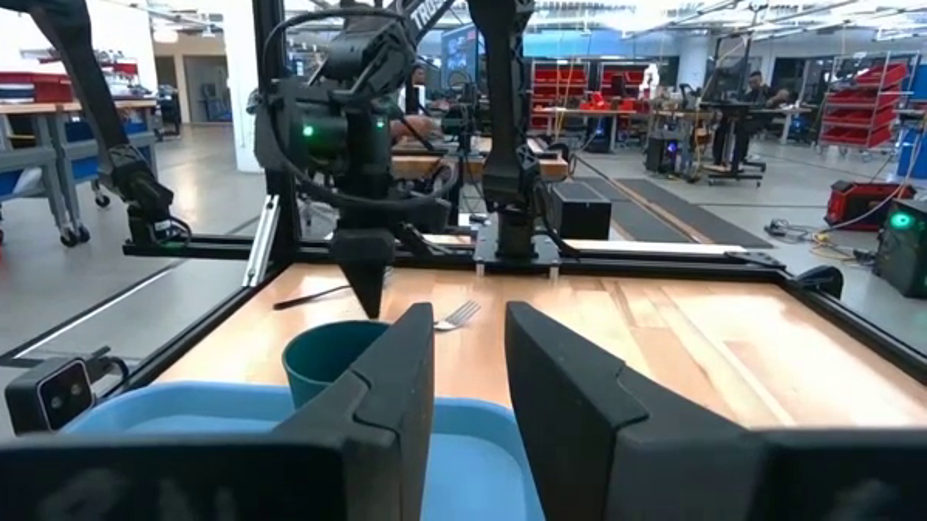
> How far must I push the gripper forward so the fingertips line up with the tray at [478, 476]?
17.0 centimeters
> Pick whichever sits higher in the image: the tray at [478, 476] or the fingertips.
the fingertips
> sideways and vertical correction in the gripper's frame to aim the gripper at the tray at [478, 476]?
2.3 centimeters right / 21.9 centimeters down
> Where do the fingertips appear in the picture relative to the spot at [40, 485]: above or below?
above
